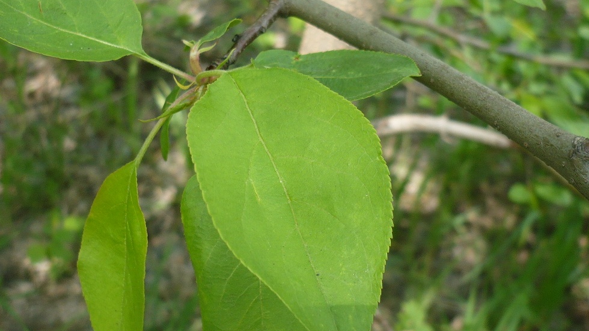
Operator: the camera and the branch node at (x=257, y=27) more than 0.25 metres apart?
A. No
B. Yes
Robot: A.
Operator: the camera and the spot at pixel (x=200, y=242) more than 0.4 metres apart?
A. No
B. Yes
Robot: A.
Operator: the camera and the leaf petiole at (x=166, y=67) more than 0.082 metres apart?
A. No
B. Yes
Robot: B.
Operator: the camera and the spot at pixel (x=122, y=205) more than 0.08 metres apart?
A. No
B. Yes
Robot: B.
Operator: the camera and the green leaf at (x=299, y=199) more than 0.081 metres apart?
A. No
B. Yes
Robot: B.
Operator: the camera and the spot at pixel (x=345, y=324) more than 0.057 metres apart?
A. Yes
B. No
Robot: A.
